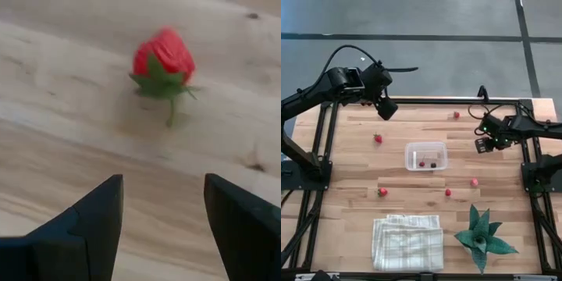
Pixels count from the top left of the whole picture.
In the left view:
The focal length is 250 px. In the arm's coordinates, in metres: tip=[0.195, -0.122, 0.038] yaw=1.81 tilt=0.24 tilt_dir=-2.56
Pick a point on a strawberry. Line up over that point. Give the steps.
Strawberry: pixel (162, 60)
Where the gripper would land: (166, 159)
Offset right in the image ≈ -0.003 m
Offset up in the image ≈ 0.056 m
Image right, in the arm's axes = (cos(yaw), sin(yaw)) = (cos(1.81), sin(1.81)) = (-0.237, 0.972)
Image up, in the arm's axes = (-sin(yaw), cos(yaw)) = (-0.972, -0.237)
Move = offset right · image right + offset up · image up = -0.003 · (-0.237, 0.972) + 0.056 · (-0.972, -0.237) = (-0.054, -0.016) m
Goal = tip + move = (0.195, -0.122) + (-0.054, -0.016) = (0.141, -0.138) m
Length of the move = √((-0.054)² + (-0.016)²) = 0.056 m
Already lined up (within 0.02 m)? 0.056 ≥ 0.02, so no
